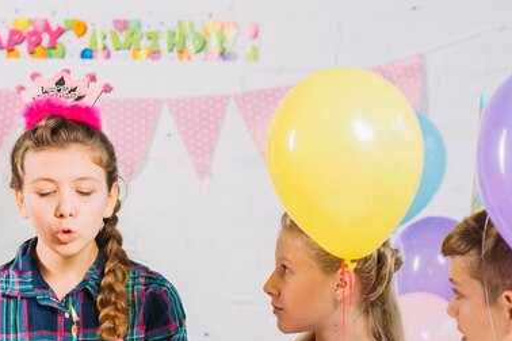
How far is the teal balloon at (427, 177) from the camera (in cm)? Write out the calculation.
Opposite edges: (421, 112), (405, 223)
Actual size ~ 29.2 cm
Apparent size = sqrt((421 - 405)**2 + (223 - 112)**2) = 112 px
Focal length ~ 1130 px
Distance = focal length * actual size / apparent size = 1130 * 29.2 / 112 = 294.6 cm
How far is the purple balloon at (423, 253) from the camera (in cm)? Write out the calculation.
Opposite edges: (444, 216), (444, 300)
Actual size ~ 22.1 cm
Apparent size = 300 - 216 = 84 px
Distance = focal length * actual size / apparent size = 1130 * 22.1 / 84 = 297.3 cm
